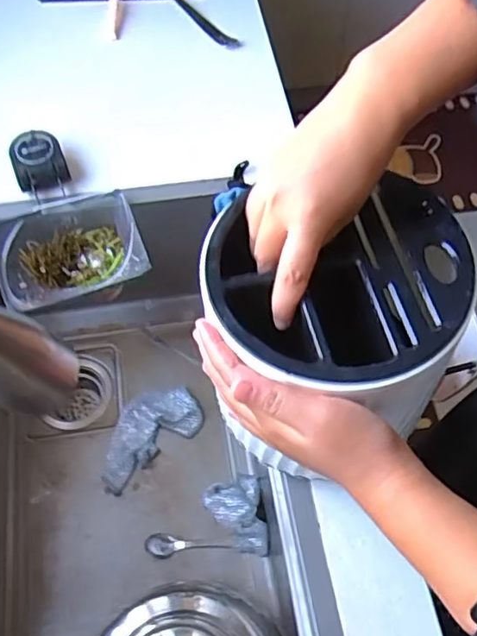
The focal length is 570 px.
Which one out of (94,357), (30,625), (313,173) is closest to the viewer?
(313,173)

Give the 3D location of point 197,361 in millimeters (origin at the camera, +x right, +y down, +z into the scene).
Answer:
(-61, 66, 832)

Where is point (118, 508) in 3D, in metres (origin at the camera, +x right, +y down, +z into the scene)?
(-0.153, 0.245, 0.712)

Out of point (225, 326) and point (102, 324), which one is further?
point (102, 324)

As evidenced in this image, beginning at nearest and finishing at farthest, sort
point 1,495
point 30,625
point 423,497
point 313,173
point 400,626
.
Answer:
1. point 423,497
2. point 313,173
3. point 400,626
4. point 30,625
5. point 1,495

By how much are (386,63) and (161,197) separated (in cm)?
40.0

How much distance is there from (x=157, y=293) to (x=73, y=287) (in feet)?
0.668

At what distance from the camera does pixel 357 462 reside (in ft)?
1.044

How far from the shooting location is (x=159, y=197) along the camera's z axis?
2.320ft

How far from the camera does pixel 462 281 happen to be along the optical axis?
36.7cm

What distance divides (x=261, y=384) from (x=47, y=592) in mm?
504

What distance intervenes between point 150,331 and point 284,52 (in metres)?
1.374

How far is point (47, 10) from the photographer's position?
3.117ft

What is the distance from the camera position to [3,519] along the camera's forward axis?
2.296 ft

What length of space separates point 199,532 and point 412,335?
1.504ft

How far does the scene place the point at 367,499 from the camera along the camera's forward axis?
0.322 metres

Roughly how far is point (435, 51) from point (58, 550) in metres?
0.656

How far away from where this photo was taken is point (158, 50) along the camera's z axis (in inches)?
37.28

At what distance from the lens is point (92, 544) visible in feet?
2.274

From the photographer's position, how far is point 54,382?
0.331 metres

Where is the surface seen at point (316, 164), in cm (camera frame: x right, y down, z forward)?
(4.7, -9.2, 35.4)

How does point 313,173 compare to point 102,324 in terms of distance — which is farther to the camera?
point 102,324

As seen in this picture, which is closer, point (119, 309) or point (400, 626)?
point (400, 626)
